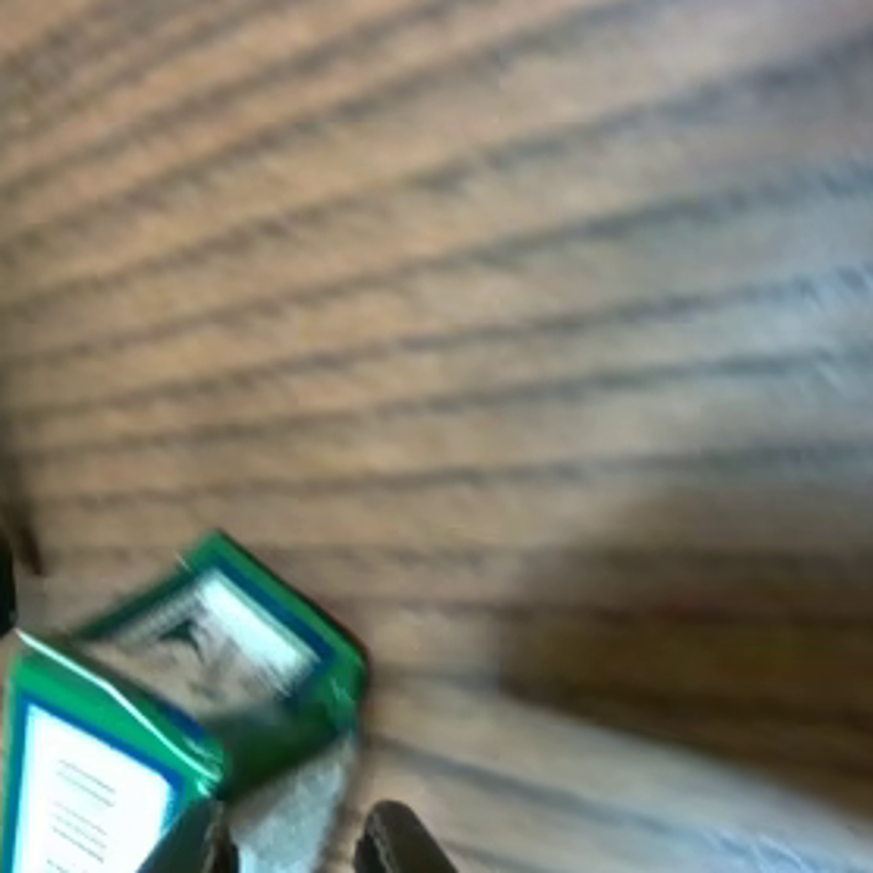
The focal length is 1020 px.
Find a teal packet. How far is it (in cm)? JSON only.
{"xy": [183, 704], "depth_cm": 10.6}
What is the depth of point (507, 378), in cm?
10.0
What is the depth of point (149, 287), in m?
0.12
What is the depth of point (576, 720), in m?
0.10
